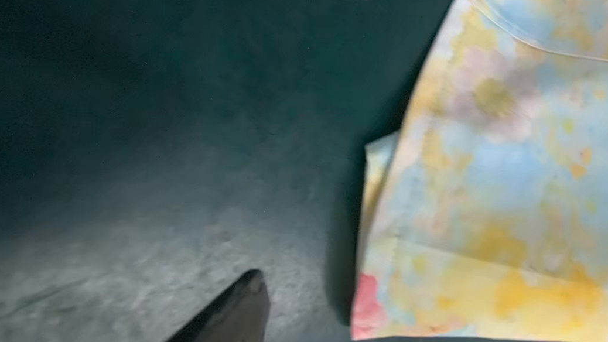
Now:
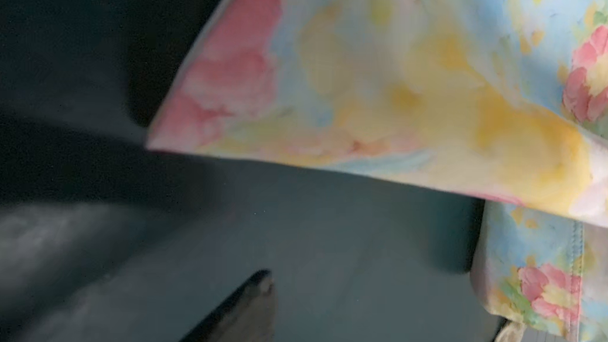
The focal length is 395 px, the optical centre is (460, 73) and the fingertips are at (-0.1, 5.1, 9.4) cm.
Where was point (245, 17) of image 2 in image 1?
[365, 290]
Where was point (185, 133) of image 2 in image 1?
[362, 335]
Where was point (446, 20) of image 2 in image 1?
[478, 222]
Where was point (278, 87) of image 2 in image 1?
[387, 313]
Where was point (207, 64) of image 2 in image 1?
[358, 313]
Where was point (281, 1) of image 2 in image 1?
[376, 278]
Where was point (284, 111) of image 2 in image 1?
[393, 321]
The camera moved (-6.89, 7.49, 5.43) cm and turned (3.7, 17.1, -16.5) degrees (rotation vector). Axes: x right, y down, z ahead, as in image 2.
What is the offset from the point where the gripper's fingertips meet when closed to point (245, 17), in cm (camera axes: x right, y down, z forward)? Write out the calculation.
In image 1: (365, 290)
Lens distortion: small, but non-square pixels can throw off triangulation
Estimated depth ~ 8.2 cm
Right of the camera = (x - centre x) * depth / focal length = (245 - 460) * 8.2 / 395 = -4.5 cm
Down from the camera = (y - centre y) * depth / focal length = (17 - 73) * 8.2 / 395 = -1.2 cm
Offset = (right, down, depth) - fingertips = (-4.5, -1.2, 8.2) - (-0.1, 5.1, 9.4) = (-4.4, -6.3, -1.2) cm
Would the fingertips close on that exact spot? no
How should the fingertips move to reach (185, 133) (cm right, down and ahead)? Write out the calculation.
In image 1: (362, 335)
Lens distortion: small, but non-square pixels can throw off triangulation
Estimated depth ~ 7.8 cm
Right of the camera = (x - centre x) * depth / focal length = (185 - 460) * 7.8 / 395 = -5.4 cm
Down from the camera = (y - centre y) * depth / focal length = (133 - 73) * 7.8 / 395 = 1.2 cm
Offset = (right, down, depth) - fingertips = (-5.4, 1.2, 7.8) - (-0.1, 5.1, 9.4) = (-5.3, -3.9, -1.6) cm
Would the fingertips close on that exact spot? no
